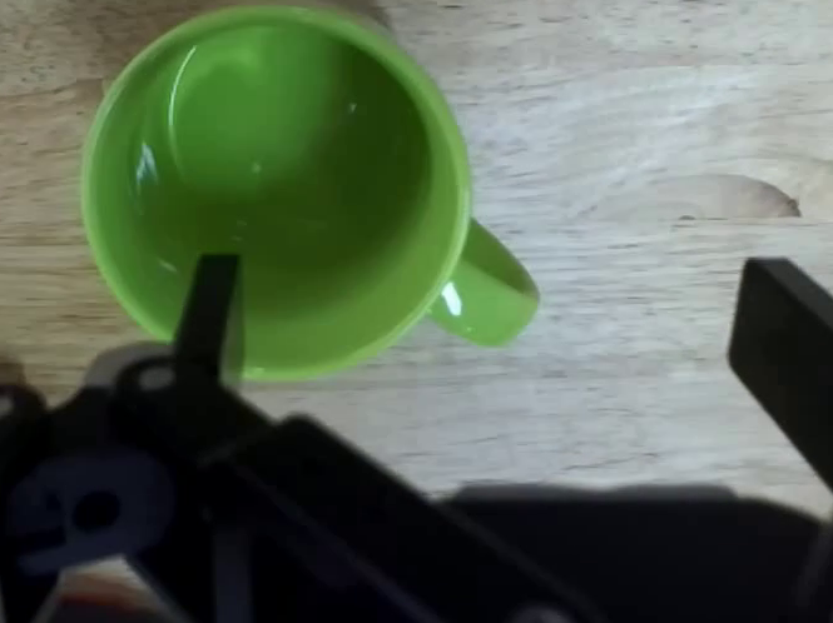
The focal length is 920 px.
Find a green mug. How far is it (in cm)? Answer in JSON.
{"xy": [274, 154], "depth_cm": 29.2}
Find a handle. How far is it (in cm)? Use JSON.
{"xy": [486, 304], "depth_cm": 23.5}
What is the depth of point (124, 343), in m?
0.31
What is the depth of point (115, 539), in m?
0.12
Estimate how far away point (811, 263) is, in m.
0.31
